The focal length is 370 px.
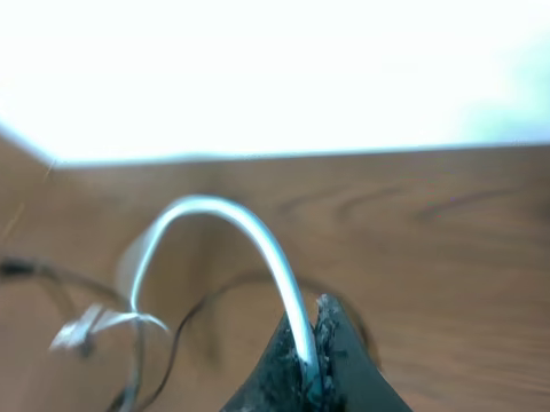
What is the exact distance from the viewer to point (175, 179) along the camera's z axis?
0.715 m

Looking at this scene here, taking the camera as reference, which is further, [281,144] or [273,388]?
[281,144]

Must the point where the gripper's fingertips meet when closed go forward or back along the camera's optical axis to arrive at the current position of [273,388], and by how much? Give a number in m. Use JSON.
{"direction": "back", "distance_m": 0.032}

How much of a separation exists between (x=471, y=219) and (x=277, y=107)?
0.941ft

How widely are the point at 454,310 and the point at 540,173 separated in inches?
7.50

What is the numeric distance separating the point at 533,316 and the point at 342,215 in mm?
245

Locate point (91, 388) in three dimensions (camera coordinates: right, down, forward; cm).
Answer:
(-26.1, 26.1, 55.0)

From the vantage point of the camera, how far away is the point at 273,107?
0.514 meters

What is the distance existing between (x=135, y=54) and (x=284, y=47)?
0.218 meters

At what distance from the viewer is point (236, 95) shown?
52.0 cm

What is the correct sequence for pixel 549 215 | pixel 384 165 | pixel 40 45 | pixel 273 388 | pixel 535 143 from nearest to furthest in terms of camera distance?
pixel 273 388, pixel 549 215, pixel 535 143, pixel 384 165, pixel 40 45

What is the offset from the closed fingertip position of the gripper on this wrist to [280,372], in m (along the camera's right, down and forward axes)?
(-0.006, -0.004, -0.027)

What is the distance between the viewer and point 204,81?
514 mm

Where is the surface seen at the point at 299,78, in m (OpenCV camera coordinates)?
(0.031, -0.156, 0.452)

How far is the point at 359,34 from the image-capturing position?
373 mm

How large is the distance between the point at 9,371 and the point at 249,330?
0.457 metres

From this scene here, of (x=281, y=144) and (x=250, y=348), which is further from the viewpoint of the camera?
(x=281, y=144)

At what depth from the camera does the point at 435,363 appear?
0.357 metres

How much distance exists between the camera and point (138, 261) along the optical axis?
644mm

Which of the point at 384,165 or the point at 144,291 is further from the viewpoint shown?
the point at 144,291

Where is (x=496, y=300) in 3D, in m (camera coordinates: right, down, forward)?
(0.225, 0.096, 0.359)

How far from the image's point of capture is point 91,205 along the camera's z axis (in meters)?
0.806

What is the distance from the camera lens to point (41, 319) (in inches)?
26.91

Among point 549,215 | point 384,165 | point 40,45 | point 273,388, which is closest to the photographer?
point 273,388

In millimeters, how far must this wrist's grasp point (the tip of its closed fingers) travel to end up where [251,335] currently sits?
399

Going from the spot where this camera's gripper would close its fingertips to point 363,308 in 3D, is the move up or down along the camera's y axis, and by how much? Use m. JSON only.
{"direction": "down", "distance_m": 0.083}
